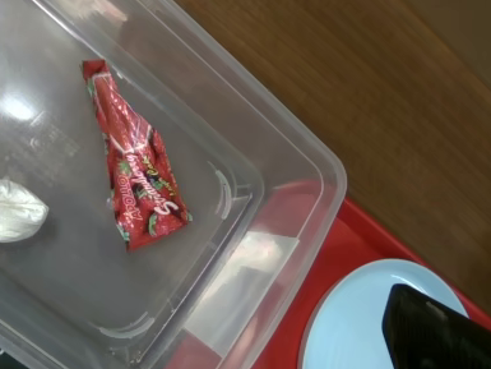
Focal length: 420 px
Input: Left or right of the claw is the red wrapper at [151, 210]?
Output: left
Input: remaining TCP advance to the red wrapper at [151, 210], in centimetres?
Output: 18.0
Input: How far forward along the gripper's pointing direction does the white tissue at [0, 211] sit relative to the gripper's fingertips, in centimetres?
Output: 13.7
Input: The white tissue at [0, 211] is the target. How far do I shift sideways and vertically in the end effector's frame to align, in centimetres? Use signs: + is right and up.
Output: (-11.1, -6.4)
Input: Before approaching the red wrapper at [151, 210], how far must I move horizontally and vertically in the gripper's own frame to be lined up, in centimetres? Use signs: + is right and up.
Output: (-2.6, -9.0)
